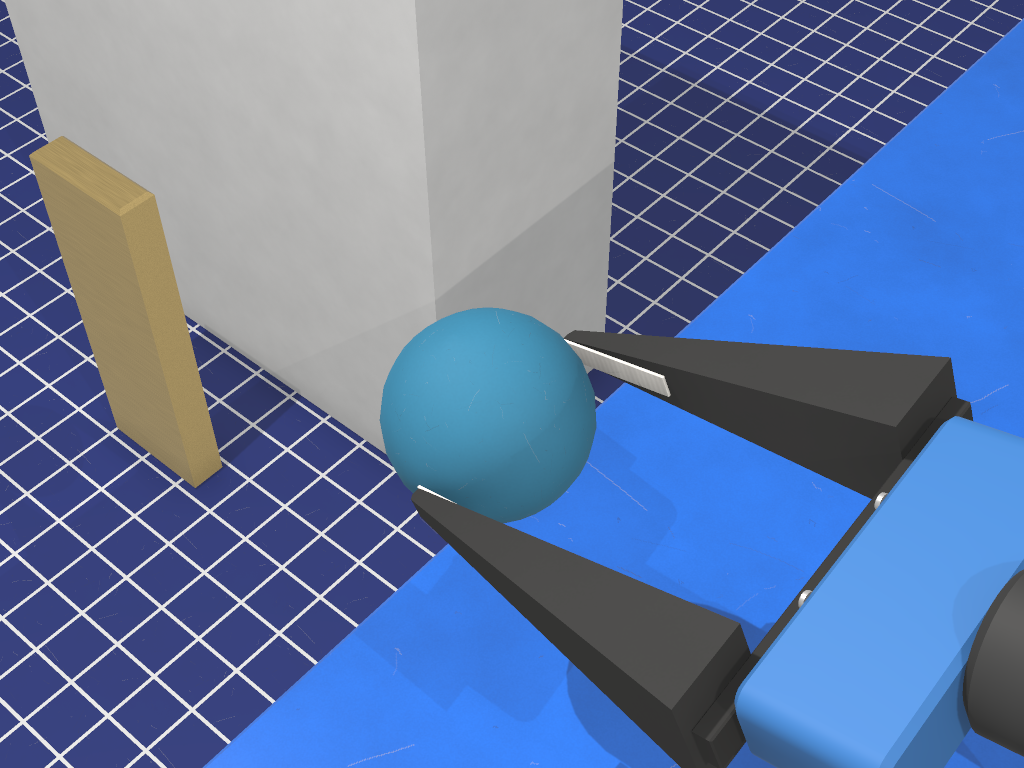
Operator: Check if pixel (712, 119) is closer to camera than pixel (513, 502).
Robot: no
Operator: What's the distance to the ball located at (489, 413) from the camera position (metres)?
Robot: 0.406
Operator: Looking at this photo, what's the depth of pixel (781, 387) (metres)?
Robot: 0.388
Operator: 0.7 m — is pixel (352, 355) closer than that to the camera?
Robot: no
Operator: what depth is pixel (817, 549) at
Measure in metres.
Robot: 0.545
